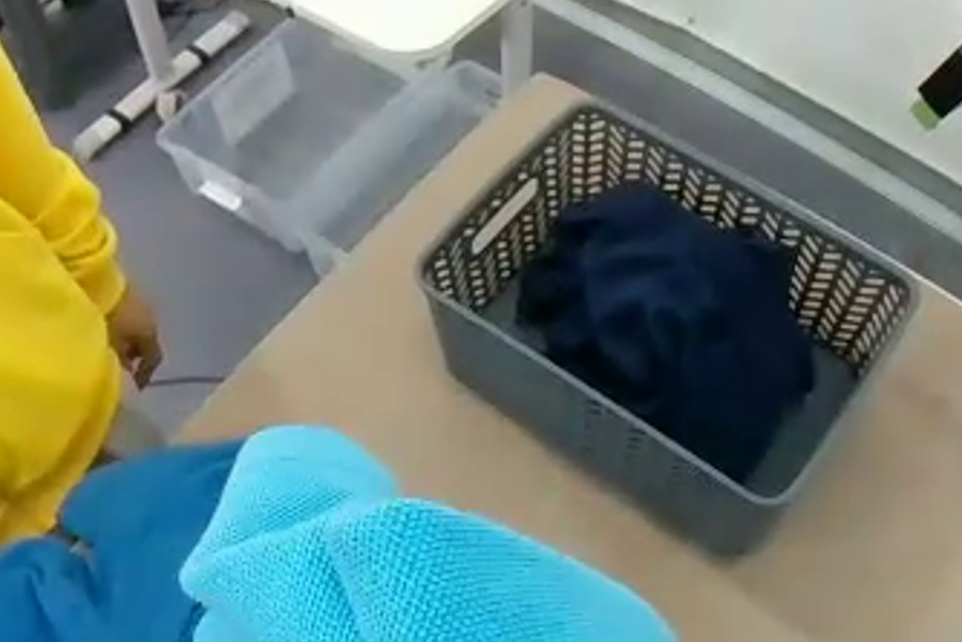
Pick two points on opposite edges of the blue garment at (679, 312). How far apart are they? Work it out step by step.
True size: about 22.6 cm
Opposite edges: (553, 231), (804, 394)
Size in pixels = sqrt((804 - 553)^2 + (394 - 231)^2) = 299 px
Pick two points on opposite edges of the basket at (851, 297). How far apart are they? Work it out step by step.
True size: about 32.8 cm
Opposite edges: (478, 200), (837, 431)
Size in pixels = sqrt((837 - 478)^2 + (431 - 200)^2) = 427 px
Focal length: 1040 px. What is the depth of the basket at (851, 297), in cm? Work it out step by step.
Depth = focal length * true size / size in pixels = 1040 * 32.8 / 427 = 79.9 cm
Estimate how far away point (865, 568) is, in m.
0.743
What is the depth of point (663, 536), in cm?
75.7
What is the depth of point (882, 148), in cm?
196.7
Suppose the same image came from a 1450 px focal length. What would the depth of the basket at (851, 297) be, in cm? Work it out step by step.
Depth = focal length * true size / size in pixels = 1450 * 32.8 / 427 = 111.4 cm
